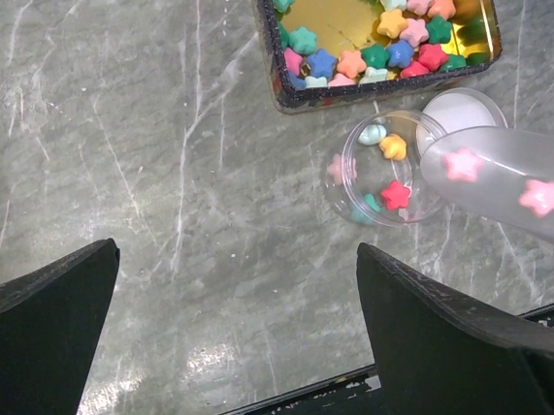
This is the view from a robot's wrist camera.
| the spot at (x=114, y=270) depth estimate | 15 centimetres |
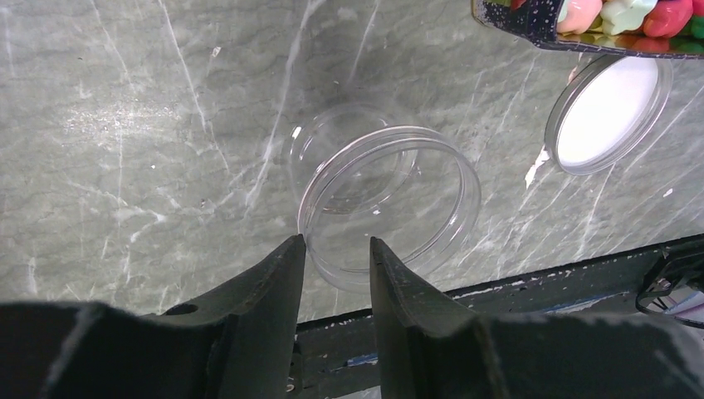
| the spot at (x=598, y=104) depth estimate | 23 centimetres |
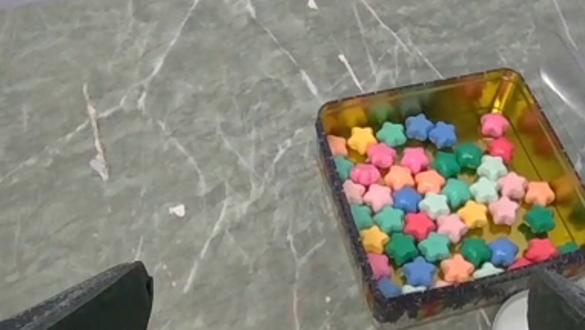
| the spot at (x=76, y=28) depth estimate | 64 centimetres |
